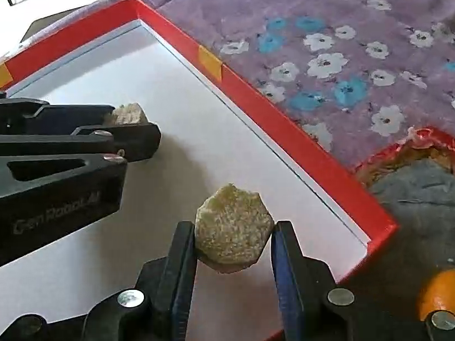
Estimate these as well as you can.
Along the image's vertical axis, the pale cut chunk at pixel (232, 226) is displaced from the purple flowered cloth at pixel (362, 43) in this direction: down.
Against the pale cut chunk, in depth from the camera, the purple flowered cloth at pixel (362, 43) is farther.
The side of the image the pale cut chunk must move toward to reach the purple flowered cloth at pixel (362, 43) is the right.
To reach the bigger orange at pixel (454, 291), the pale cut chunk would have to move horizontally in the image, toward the right.
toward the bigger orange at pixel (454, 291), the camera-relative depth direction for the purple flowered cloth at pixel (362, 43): closer
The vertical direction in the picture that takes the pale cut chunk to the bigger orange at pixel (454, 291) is down.
